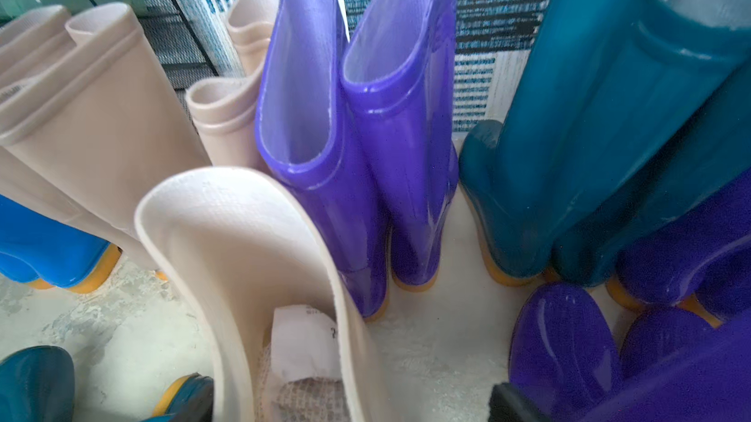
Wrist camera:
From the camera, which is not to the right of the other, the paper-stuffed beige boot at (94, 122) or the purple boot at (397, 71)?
the paper-stuffed beige boot

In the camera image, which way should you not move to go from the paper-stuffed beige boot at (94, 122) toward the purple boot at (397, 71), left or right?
left

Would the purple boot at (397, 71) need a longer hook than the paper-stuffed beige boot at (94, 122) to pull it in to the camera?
no

